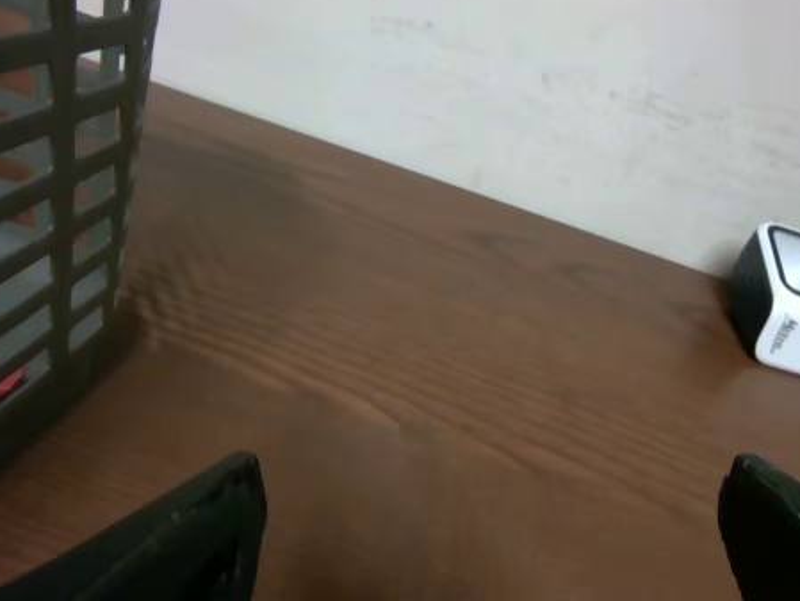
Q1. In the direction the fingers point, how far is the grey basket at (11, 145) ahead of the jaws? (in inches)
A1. Around 4.0 inches.

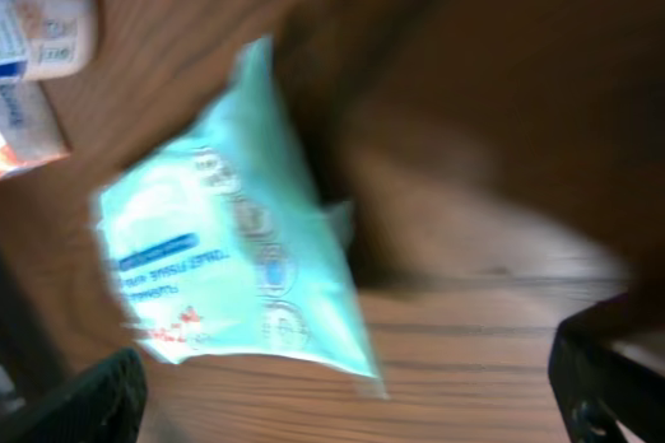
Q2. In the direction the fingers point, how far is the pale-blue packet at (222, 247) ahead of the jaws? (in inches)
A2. Around 1.4 inches.

